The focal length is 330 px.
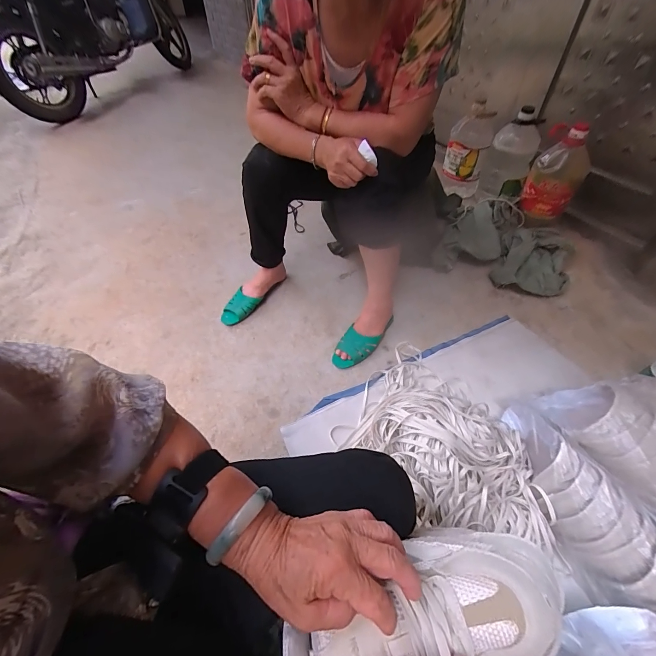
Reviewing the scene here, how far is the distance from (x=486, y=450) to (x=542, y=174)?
0.95 meters

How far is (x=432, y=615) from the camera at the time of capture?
25.7 cm

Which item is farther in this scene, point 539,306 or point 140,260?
point 140,260

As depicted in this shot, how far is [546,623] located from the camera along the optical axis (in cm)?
25.1

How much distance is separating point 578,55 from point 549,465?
4.401 ft

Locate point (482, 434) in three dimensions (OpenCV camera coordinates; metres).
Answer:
(0.307, 0.211, 0.646)

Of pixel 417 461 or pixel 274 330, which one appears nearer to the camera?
pixel 417 461

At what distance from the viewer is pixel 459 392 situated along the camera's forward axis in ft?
2.70

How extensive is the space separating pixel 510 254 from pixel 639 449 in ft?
2.23

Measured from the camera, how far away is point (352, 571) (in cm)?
22.9

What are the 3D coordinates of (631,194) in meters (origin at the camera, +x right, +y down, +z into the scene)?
(1.044, -0.461, 1.119)

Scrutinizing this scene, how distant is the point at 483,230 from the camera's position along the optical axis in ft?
3.66

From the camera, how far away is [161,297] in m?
1.14

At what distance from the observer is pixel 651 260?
100.6 centimetres

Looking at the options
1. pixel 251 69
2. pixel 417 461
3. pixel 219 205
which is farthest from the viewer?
pixel 219 205

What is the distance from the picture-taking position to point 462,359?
0.90 m

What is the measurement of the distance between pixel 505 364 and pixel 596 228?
0.76m

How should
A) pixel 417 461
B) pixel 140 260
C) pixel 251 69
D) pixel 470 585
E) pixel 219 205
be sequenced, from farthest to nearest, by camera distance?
pixel 219 205 > pixel 140 260 > pixel 251 69 > pixel 417 461 > pixel 470 585

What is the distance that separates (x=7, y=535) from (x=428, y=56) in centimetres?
81.4

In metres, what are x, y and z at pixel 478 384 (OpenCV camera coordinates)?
(0.398, 0.149, 0.857)

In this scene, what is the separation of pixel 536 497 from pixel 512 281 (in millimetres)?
610

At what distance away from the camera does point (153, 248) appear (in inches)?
51.42

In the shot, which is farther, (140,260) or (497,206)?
(140,260)
